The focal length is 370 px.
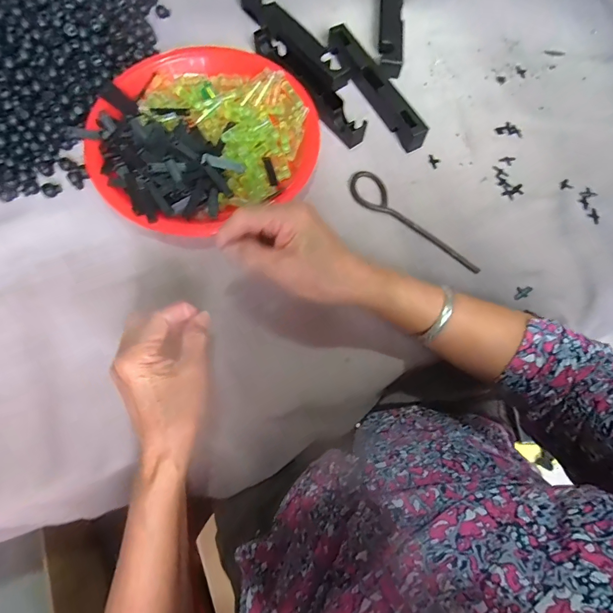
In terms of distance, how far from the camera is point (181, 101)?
446 mm

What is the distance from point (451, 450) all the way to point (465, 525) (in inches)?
4.14

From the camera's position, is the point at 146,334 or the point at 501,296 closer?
the point at 146,334

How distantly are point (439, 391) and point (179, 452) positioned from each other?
13.60 inches

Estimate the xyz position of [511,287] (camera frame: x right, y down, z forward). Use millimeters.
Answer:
(224, -21, 404)

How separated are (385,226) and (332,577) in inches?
13.12

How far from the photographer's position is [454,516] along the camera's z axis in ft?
0.852

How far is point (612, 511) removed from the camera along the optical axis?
21.0 cm

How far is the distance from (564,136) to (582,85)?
86mm

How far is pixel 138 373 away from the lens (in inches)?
10.80

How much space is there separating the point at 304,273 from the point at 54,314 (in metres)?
0.269

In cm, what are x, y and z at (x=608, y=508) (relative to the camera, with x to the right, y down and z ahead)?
(17.4, 11.6, 21.3)

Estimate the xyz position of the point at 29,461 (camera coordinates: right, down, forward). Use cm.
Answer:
(-25.1, 14.1, 33.4)

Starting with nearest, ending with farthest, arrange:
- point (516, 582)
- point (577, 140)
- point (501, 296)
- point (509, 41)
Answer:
1. point (516, 582)
2. point (501, 296)
3. point (577, 140)
4. point (509, 41)

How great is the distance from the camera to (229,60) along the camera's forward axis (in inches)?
18.21

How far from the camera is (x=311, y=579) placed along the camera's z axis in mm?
290

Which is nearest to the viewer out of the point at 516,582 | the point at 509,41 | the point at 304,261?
the point at 516,582

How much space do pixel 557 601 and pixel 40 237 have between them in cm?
51.9

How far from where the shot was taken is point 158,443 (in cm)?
27.1

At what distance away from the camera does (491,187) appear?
44.6 cm

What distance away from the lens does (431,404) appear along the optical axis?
1.605 feet

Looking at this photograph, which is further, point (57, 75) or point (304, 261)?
point (57, 75)

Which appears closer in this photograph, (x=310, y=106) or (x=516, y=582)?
(x=516, y=582)
